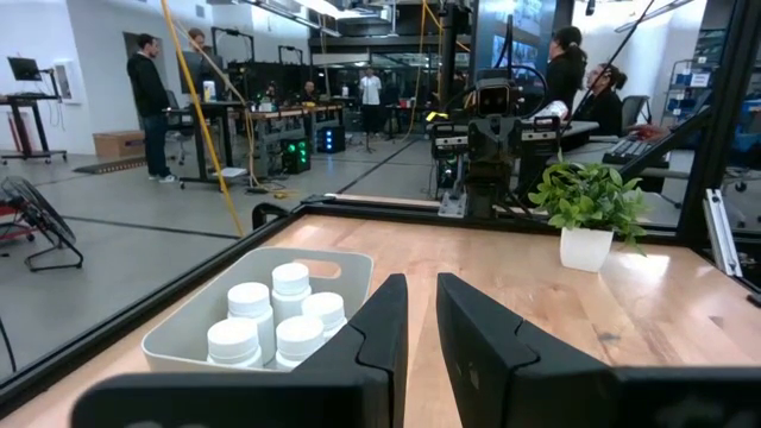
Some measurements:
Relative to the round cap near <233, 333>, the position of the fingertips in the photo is higher.
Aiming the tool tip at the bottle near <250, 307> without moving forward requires 131 millimeters to the left and 138 millimeters down.
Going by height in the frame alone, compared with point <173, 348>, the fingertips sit higher.
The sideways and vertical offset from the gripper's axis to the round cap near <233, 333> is 126 millimeters to the left and 129 millimeters down.
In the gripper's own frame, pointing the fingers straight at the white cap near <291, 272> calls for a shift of 105 millimeters to the left and 131 millimeters down.
